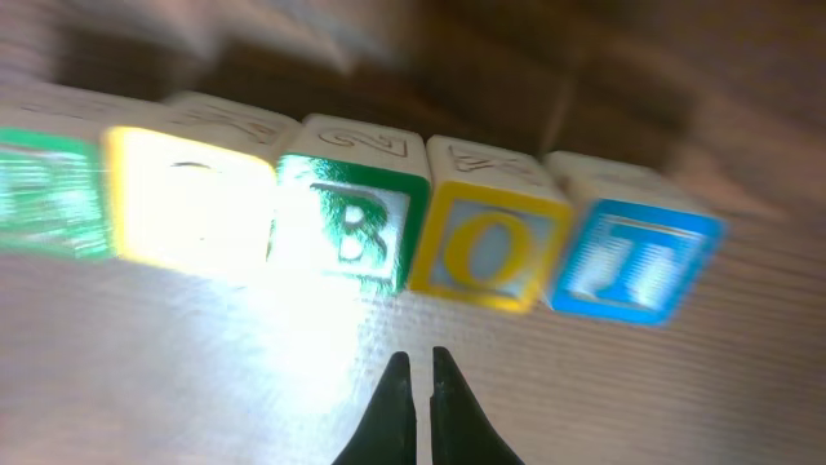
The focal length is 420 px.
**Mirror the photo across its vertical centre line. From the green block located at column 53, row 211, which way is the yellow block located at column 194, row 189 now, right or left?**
left

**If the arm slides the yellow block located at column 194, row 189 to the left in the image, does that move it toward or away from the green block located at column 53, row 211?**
toward

